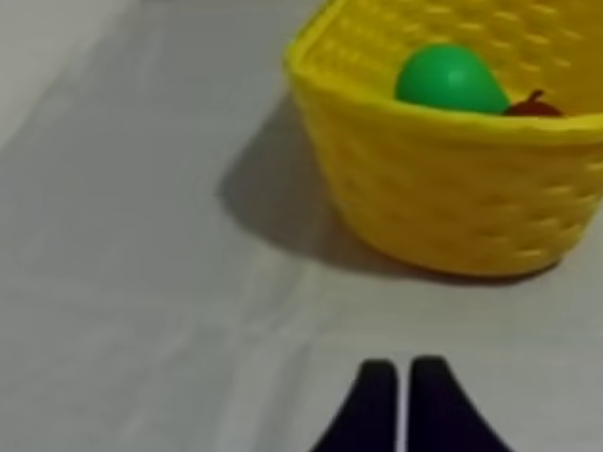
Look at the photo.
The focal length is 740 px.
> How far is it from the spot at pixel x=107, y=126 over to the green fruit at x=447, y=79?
25.6 centimetres
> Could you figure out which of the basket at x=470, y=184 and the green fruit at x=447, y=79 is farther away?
The green fruit
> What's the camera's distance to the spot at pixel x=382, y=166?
34.3 centimetres
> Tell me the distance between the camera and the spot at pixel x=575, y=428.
30.9 centimetres
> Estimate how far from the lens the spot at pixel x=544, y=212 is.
34.2 centimetres
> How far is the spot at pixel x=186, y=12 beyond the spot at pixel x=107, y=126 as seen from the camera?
14.7 centimetres
